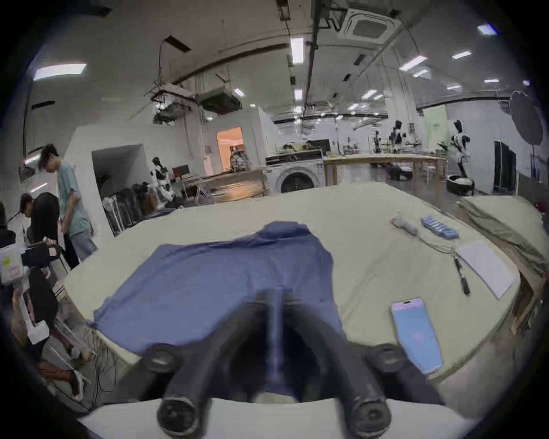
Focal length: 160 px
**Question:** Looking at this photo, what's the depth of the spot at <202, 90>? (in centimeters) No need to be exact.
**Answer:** It's 491 cm away.

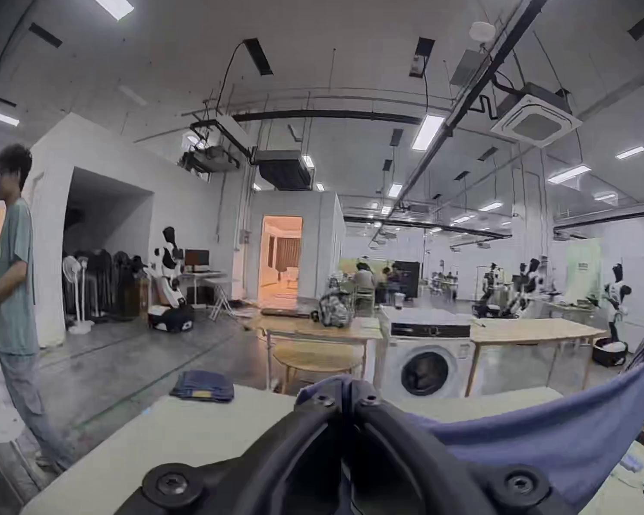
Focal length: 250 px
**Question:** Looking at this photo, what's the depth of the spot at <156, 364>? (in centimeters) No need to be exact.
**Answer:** It's 216 cm away.

